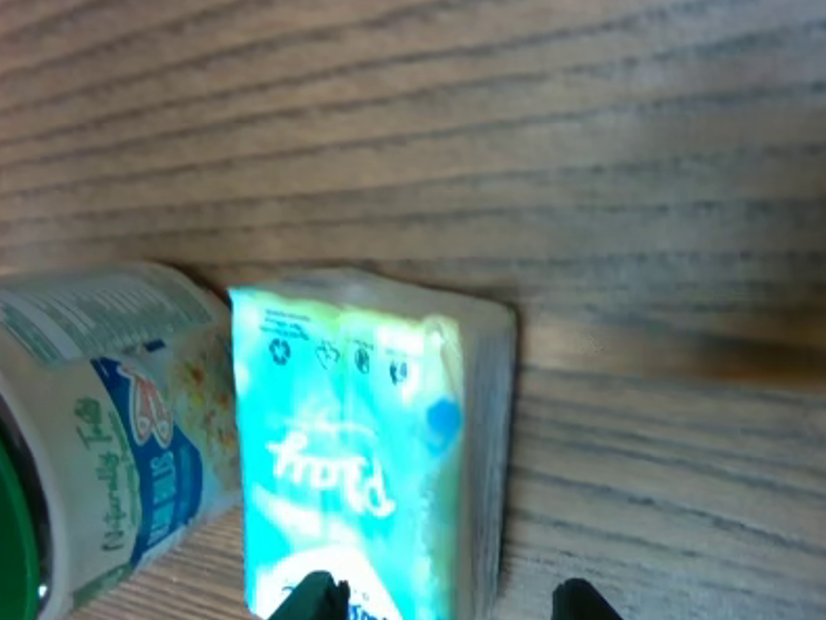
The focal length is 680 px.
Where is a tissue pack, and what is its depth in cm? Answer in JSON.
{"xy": [374, 358], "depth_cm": 10.8}
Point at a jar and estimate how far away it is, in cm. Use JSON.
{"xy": [63, 366], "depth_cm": 11.3}
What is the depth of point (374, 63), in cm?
12.9
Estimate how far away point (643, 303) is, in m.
0.12
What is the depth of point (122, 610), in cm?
20.5
